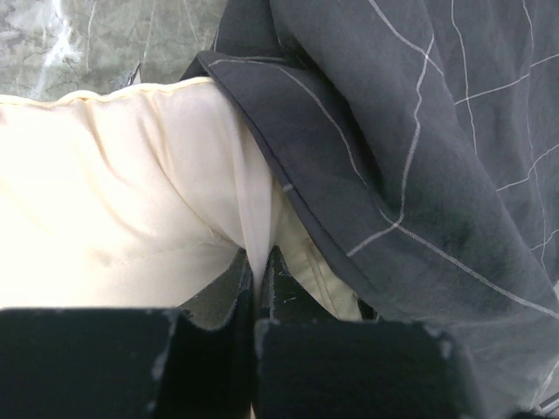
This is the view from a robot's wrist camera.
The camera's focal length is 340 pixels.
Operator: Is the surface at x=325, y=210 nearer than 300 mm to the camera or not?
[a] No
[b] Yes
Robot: [b] Yes
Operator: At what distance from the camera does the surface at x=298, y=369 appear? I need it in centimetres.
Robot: 3.1 cm
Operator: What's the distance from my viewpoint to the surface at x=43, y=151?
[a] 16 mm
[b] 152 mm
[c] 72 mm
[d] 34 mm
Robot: [b] 152 mm
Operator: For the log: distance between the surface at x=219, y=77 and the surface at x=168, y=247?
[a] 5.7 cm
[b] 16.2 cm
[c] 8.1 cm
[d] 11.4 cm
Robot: [c] 8.1 cm
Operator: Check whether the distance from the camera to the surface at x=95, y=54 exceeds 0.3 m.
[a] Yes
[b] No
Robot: [b] No
